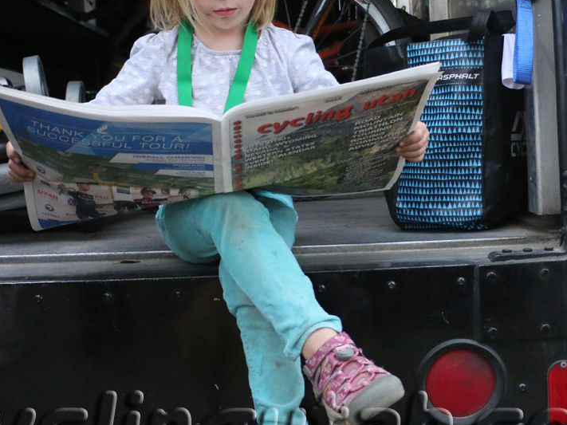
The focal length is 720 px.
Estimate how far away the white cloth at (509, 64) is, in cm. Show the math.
Edge pixels: (504, 33), (515, 89)
Real size: about 12.5 cm
Size in pixels = sqrt((515 - 504)^2 + (89 - 33)^2) = 57 px
Distance = focal length * real size / size in pixels = 720 * 12.5 / 57 = 157.9 cm
